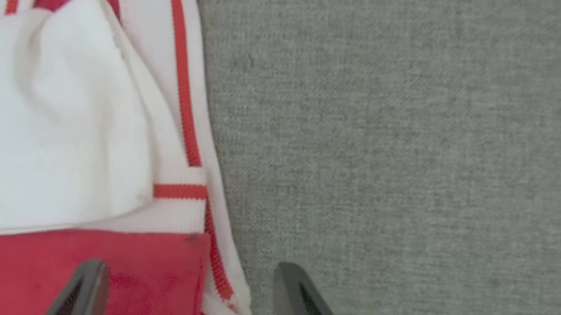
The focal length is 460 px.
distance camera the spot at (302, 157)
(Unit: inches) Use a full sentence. The range from the camera to the spot at (302, 157) is 4.9 inches.
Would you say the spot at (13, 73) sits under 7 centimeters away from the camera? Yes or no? No
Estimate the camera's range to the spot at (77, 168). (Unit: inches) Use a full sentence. The distance between the lens and the spot at (77, 168) is 4.0 inches.
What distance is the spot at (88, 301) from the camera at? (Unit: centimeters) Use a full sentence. From where the picture was taken, the spot at (88, 301) is about 8.3 centimeters away.
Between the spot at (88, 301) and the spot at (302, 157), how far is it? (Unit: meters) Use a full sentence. The spot at (302, 157) and the spot at (88, 301) sit about 0.066 meters from each other.
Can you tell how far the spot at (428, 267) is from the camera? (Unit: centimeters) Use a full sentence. In this image, the depth of the spot at (428, 267) is roughly 12.3 centimeters.
